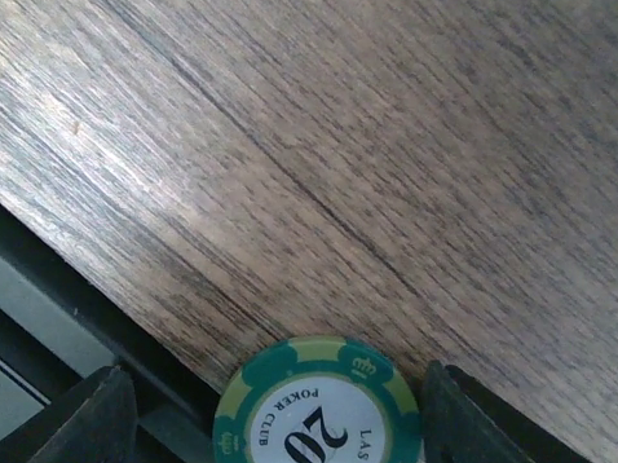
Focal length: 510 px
From the viewpoint of this photo, the spot at (117,127) is 8.6 cm away.
Relative to the camera, the spot at (4,380) sits at a depth of 9.4 cm.
The spot at (38,154) sits 8.7 cm from the camera.
Judging by eye, the spot at (158,228) is 9.1 cm from the camera.
From the viewpoint of this photo, the spot at (595,177) is 9.1 cm away.
The depth of the spot at (547,148) is 9.0 cm.
The spot at (117,127) lies at a distance from the spot at (595,177) of about 8.4 cm.
